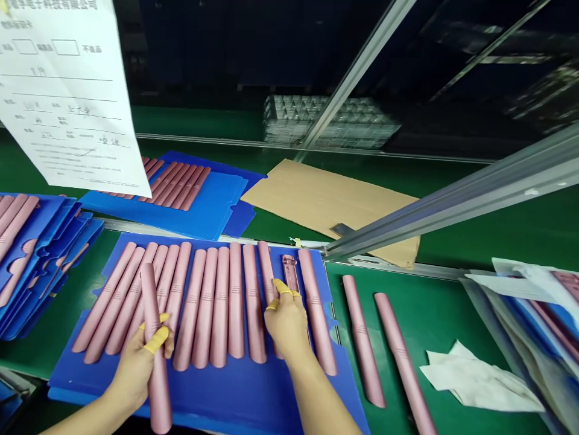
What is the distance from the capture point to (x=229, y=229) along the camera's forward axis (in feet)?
1.82

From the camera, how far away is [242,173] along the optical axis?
2.361ft

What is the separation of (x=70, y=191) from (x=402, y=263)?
103.6 centimetres

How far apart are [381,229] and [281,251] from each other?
0.614 feet

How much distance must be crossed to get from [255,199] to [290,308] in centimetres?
43.0

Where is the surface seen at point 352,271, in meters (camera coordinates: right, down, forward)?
(0.141, 0.182, 0.616)

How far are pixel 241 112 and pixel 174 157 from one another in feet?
2.10

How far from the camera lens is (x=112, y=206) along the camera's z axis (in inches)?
17.60

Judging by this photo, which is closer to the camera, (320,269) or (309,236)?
(320,269)

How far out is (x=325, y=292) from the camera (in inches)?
18.93

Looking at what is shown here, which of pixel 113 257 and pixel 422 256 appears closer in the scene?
pixel 113 257

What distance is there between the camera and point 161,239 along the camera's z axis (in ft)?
1.30

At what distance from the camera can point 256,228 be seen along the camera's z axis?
59.4 cm

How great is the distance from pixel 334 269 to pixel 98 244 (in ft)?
2.08

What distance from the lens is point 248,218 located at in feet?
1.99

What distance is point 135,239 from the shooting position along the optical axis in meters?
0.37

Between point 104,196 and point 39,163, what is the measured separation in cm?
45.4

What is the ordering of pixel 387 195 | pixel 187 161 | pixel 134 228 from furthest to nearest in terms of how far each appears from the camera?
pixel 387 195, pixel 187 161, pixel 134 228

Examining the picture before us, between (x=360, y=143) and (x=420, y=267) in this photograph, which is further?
(x=360, y=143)

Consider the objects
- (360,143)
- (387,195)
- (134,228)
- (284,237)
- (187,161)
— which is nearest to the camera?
(134,228)

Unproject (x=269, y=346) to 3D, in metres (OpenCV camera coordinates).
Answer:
(-0.034, 0.307, 0.374)

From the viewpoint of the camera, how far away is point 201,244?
42.8 cm

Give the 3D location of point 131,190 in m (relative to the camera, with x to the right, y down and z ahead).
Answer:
(-0.174, -0.044, 0.174)
